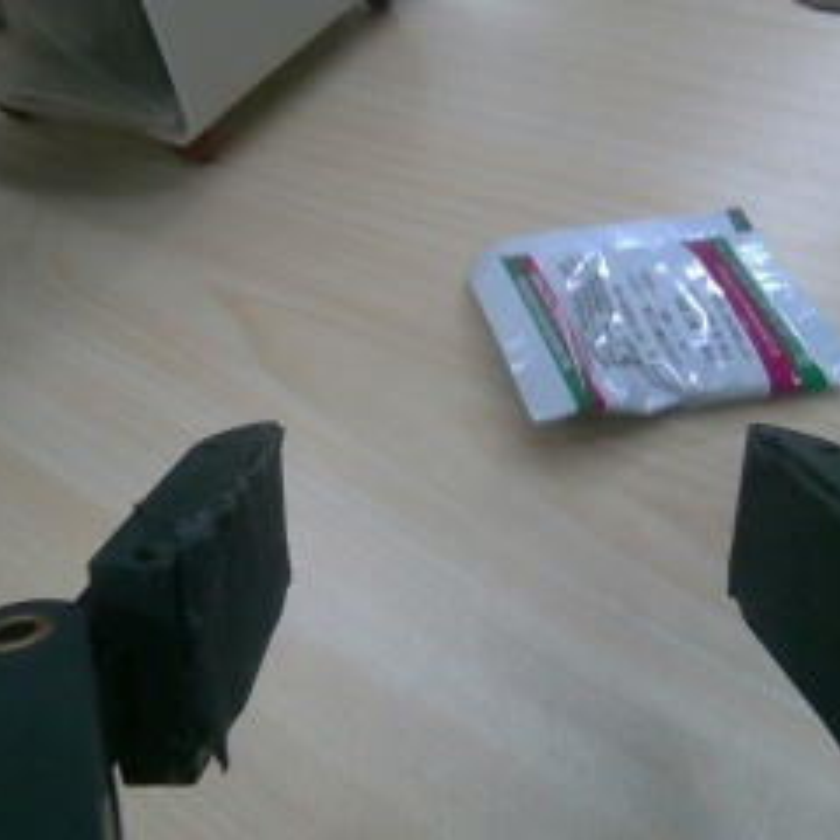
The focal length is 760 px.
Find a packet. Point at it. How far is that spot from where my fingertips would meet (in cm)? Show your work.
Where the fingertips would meet: pixel (499, 464), depth ~ 11.2 cm
Packet: pixel (652, 316), depth ~ 18.6 cm
Forward = object depth - fingertip depth = 18.6 - 11.2 = 7.4 cm
Right of the fingertips ~ 4.3 cm
Down from the fingertips ~ -3.2 cm
Total distance = sqrt(forward**2 + right**2 + down**2) = sqrt(7.4**2 + 4.3**2 + (-3.2)**2) = 9.1 cm
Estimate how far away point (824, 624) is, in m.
0.081
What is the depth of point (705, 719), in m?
0.138
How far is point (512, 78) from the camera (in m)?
0.279
